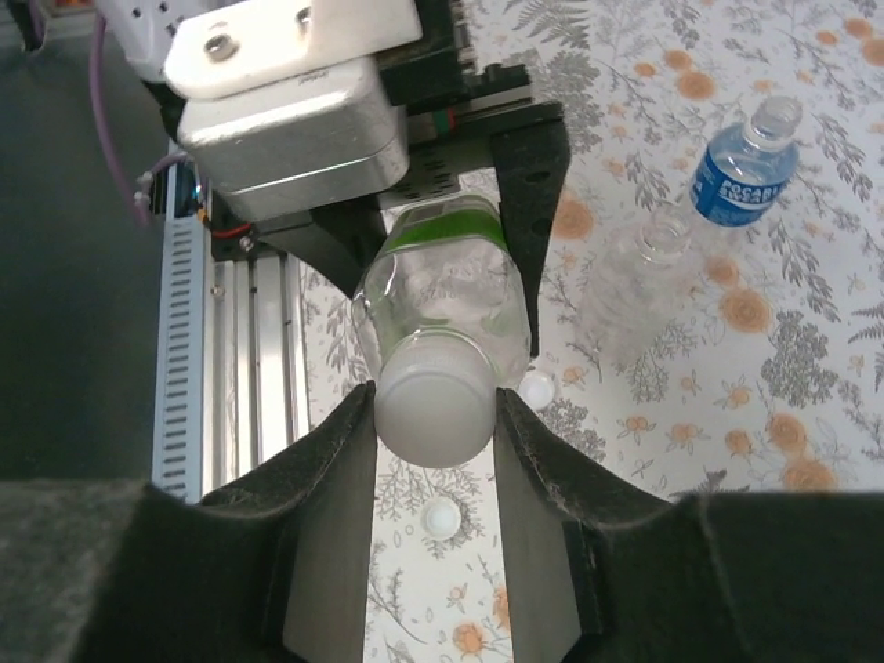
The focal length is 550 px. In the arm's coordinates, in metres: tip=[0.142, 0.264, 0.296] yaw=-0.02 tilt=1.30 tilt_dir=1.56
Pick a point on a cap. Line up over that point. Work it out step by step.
Cap: at (437, 386)
Going straight down, the gripper lands at: (438, 399)
Offset right in the image ≈ 0.000 m
Offset up in the image ≈ -0.003 m
Image right, in the arm's axes = (cos(yaw), sin(yaw)) = (cos(-0.02), sin(-0.02)) = (1.000, -0.020)
Image up, in the arm's axes = (-sin(yaw), cos(yaw)) = (0.020, 1.000)
Move = offset right * image right + offset up * image up = 0.000 * (1.000, -0.020) + (-0.003) * (0.020, 1.000) = (0.000, -0.003) m
New position = tip + move = (0.142, 0.264) + (0.000, -0.003) = (0.142, 0.261) m
Distance to move = sqrt(0.000^2 + (-0.003)^2) = 0.003 m
Already lined up (within 0.02 m)? 0.003 < 0.02, so yes
